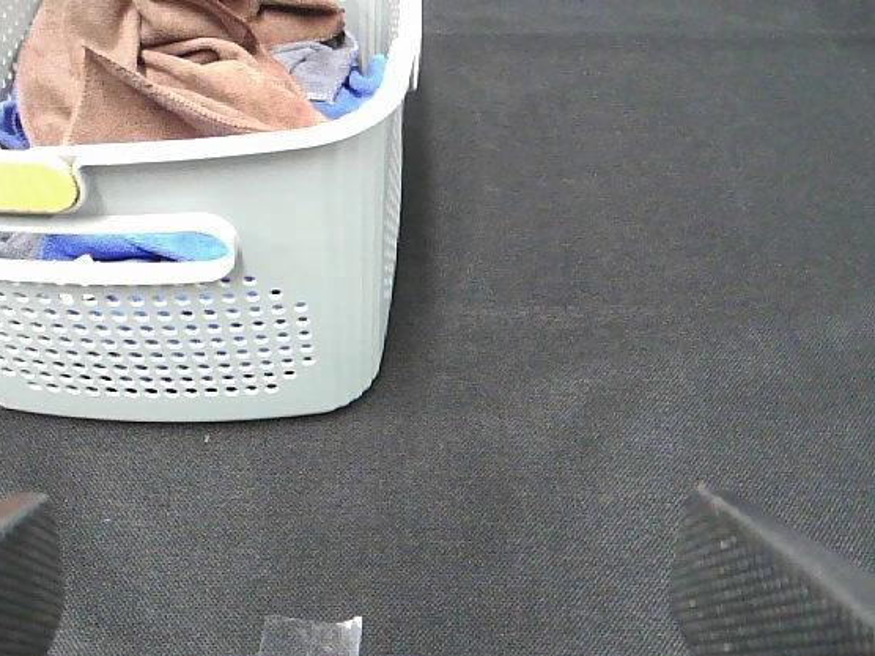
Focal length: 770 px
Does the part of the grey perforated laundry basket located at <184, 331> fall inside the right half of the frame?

no

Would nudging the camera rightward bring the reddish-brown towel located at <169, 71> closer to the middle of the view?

no

